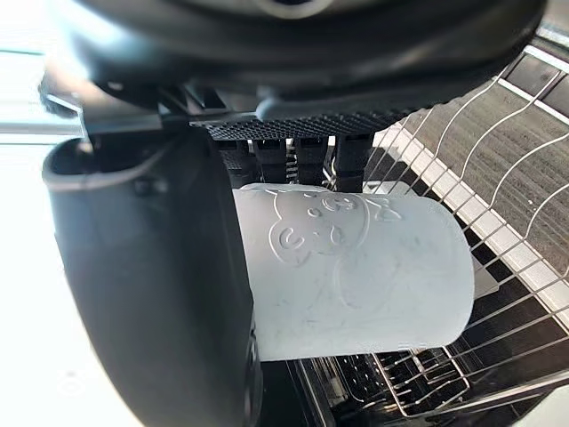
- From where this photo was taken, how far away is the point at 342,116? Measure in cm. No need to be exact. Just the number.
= 7
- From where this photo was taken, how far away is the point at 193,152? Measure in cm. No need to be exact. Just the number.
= 5
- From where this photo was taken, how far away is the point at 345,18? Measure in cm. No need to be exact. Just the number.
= 4
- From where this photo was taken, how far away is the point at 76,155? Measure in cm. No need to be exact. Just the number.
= 4
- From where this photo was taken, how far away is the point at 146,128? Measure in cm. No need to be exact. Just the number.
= 5
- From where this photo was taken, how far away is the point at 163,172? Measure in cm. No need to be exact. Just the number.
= 4
